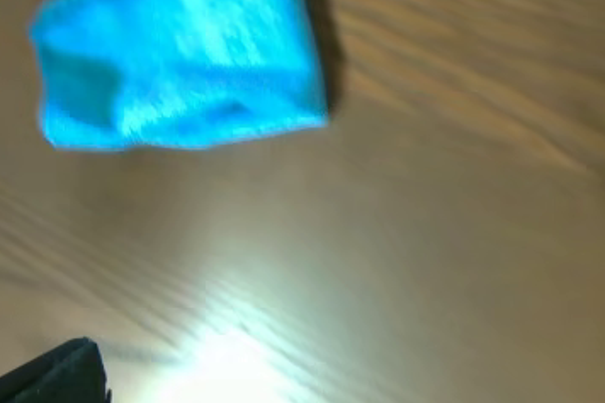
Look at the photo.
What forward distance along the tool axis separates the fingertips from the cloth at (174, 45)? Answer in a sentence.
In the gripper's forward direction, the gap from the tips to the cloth at (174, 45) measures 9.0 in.
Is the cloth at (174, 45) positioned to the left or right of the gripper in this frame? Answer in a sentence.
The cloth at (174, 45) lies to the gripper's left.
